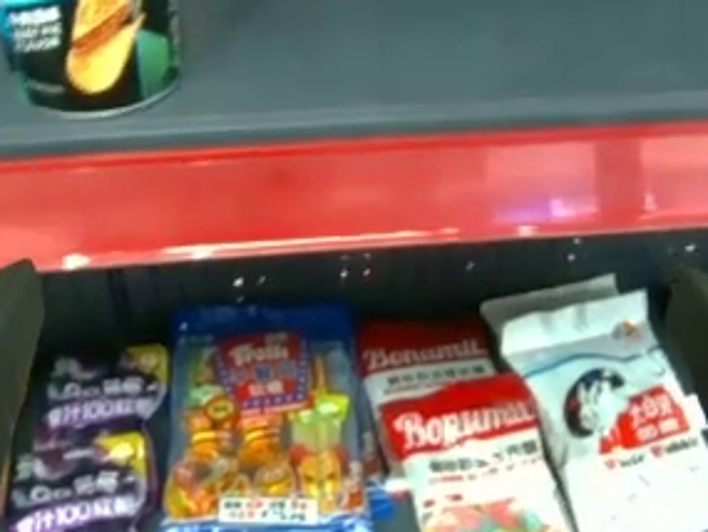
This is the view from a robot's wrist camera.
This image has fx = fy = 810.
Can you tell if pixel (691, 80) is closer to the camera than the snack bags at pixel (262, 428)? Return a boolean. True
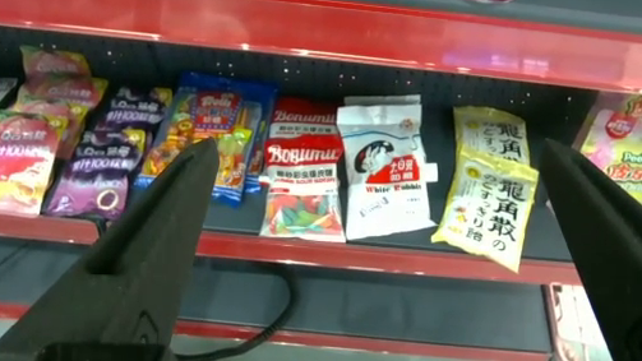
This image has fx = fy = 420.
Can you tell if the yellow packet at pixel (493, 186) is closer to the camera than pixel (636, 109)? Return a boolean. False
